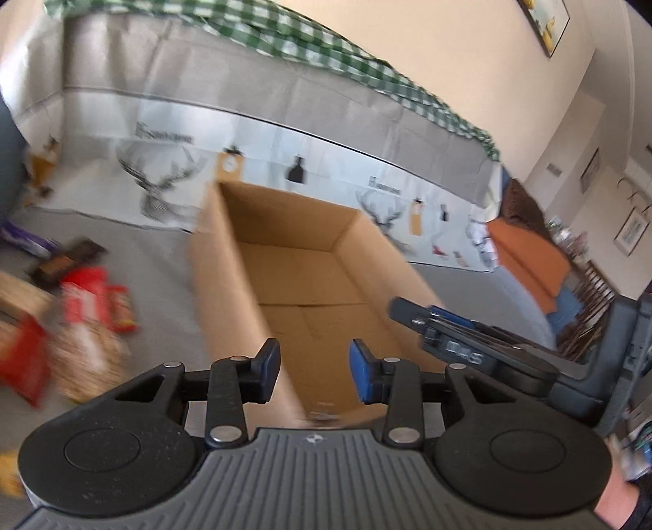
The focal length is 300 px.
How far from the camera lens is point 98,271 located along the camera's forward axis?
0.31 meters

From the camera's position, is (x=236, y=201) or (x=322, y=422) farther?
(x=236, y=201)

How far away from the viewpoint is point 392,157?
836 mm

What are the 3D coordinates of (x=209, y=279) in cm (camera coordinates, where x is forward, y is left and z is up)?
(34.5, 12.8, -0.8)

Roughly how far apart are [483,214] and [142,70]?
4.582ft

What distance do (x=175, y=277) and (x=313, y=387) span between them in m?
0.24

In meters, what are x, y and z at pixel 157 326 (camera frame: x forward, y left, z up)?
(0.325, 0.193, -0.065)

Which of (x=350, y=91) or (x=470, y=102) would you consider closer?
(x=350, y=91)

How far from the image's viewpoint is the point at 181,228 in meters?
0.47

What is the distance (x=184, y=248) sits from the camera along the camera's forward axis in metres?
0.45

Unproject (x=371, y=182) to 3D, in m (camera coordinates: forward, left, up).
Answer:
(0.832, -0.156, 0.260)

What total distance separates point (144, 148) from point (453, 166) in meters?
1.02

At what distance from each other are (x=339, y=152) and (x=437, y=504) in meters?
0.79

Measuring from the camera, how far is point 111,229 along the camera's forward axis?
38.6 cm

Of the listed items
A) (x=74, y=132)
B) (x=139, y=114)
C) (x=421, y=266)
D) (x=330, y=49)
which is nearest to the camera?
(x=74, y=132)

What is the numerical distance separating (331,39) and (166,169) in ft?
1.61

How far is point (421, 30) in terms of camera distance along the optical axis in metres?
0.73

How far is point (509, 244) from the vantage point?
1185 mm

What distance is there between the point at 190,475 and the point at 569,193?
393.6cm

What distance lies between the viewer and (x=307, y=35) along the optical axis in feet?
1.75

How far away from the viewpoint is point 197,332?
0.35 meters

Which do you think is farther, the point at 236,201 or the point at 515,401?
the point at 236,201

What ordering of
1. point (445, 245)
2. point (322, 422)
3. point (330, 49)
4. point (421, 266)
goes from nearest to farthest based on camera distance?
1. point (322, 422)
2. point (330, 49)
3. point (421, 266)
4. point (445, 245)
